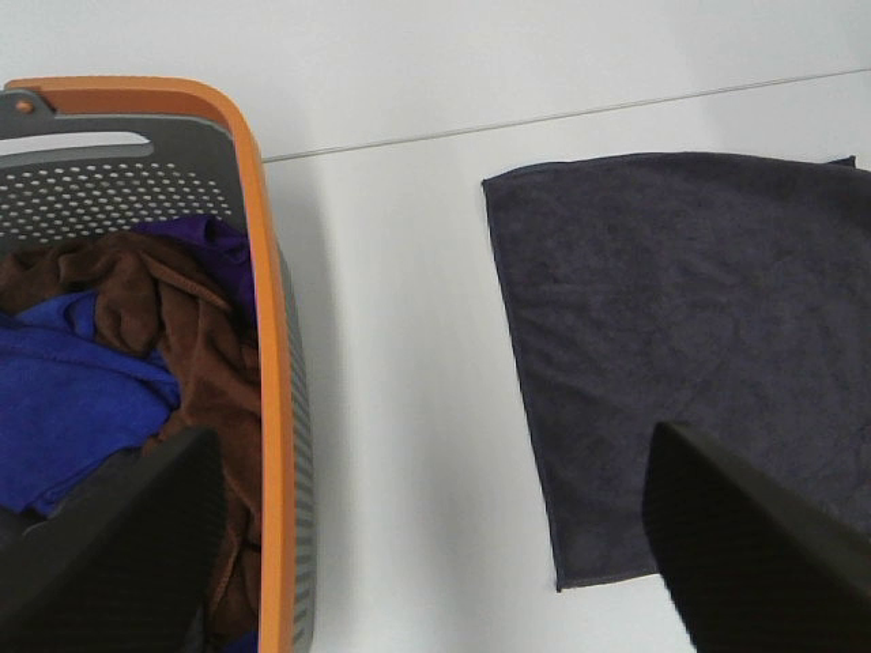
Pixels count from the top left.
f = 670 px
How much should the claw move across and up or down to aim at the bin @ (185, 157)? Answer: Left: 154 mm / up: 2 mm.
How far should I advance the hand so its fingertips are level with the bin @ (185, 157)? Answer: 339 mm.
